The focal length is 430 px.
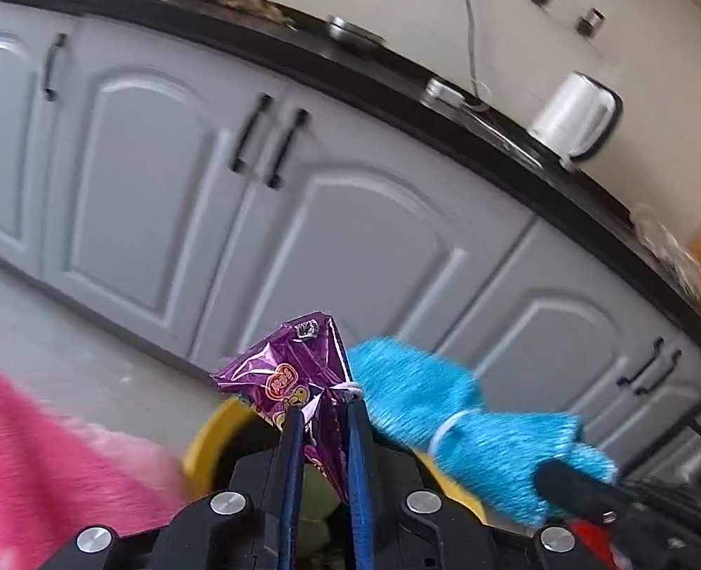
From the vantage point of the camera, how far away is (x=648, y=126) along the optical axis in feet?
3.09

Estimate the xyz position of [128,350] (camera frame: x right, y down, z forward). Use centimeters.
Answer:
(-50.8, 14.5, 89.3)

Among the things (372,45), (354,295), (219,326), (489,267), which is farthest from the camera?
(372,45)

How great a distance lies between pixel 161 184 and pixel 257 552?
0.68 meters

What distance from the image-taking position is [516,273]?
24.98 inches

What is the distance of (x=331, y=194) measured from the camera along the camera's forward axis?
2.029 feet

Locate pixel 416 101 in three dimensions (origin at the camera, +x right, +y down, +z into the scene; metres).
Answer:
(0.087, -0.237, 0.520)

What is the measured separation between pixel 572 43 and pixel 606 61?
106 mm

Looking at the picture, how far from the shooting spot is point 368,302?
0.70m

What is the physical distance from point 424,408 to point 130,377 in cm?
83.5

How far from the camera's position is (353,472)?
9.5cm

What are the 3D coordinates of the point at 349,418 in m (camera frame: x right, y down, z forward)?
(0.000, 0.036, 0.115)

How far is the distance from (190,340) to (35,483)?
66.7cm

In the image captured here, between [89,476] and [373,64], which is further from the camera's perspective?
[373,64]

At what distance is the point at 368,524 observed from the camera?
73mm

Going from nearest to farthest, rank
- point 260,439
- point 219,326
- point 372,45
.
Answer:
1. point 260,439
2. point 219,326
3. point 372,45

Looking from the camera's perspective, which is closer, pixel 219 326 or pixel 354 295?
pixel 354 295

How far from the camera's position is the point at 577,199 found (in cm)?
61.7

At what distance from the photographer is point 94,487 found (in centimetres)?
17.7

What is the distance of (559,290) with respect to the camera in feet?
2.08

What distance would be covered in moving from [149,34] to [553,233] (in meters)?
0.67

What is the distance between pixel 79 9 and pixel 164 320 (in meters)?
0.61
